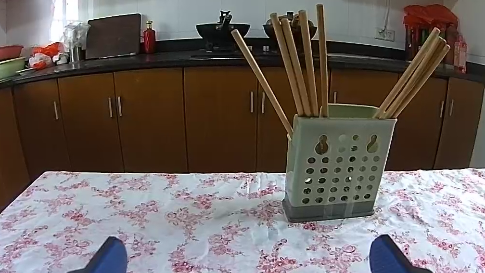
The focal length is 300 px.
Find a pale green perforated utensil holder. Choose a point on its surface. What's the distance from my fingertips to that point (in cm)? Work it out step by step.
Where the fingertips would meet: at (248, 235), depth ~ 13.1 cm
Pale green perforated utensil holder: at (338, 155), depth ~ 34.8 cm
Ahead = object depth - fingertip depth = 34.8 - 13.1 = 21.7 cm
Right of the fingertips ~ 10.7 cm
Down from the fingertips ~ -3.8 cm
Distance = sqrt(ahead**2 + right**2 + down**2) = sqrt(21.7**2 + 10.7**2 + (-3.8)**2) = 24.5 cm
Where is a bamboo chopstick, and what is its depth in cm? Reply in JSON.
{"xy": [324, 103], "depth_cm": 31.9}
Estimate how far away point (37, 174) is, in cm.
158.8
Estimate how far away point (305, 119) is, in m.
0.323
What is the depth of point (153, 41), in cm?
180.3
